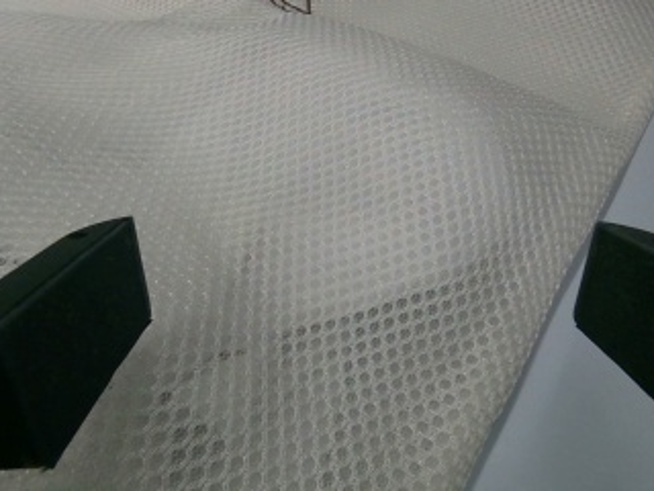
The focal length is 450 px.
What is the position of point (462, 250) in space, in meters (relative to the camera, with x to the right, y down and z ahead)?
(0.042, 0.002, 0.135)

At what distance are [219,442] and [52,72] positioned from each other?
166 millimetres

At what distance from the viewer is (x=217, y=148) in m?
0.168

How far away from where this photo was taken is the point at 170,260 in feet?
0.436

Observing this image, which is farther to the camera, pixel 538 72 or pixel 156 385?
pixel 538 72

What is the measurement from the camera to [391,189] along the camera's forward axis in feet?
0.484

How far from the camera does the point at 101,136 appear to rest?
6.58 inches

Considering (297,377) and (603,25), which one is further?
(603,25)

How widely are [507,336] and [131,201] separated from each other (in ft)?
0.417

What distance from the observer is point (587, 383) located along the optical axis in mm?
130

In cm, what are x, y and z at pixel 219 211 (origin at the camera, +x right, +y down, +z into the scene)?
(-3.6, -1.1, 15.1)

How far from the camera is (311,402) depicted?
0.386 ft

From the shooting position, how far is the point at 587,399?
0.127 metres

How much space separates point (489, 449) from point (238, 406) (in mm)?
69

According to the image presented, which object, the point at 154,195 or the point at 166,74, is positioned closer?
the point at 154,195

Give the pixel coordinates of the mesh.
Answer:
(328, 205)

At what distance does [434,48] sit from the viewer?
21.2cm

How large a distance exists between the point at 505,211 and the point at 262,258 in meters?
0.079
